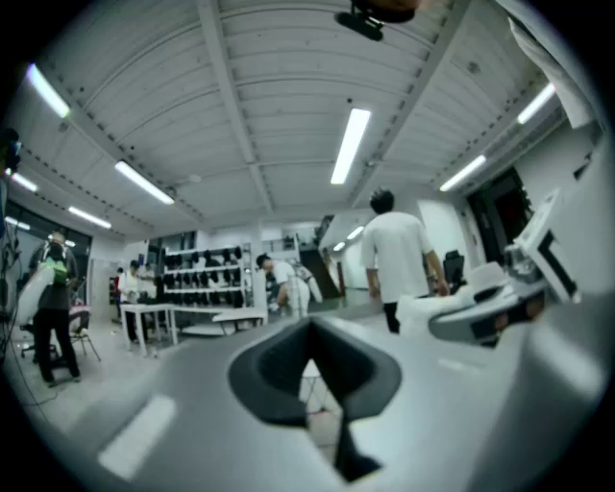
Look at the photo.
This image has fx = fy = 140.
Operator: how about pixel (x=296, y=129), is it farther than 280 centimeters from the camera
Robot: no
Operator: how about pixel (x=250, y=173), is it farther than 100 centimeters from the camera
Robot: yes
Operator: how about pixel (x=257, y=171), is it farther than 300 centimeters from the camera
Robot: no
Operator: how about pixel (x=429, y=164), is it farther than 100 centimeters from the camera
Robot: yes
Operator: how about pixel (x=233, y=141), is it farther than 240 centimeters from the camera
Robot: no
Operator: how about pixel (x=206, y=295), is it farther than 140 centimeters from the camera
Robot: yes
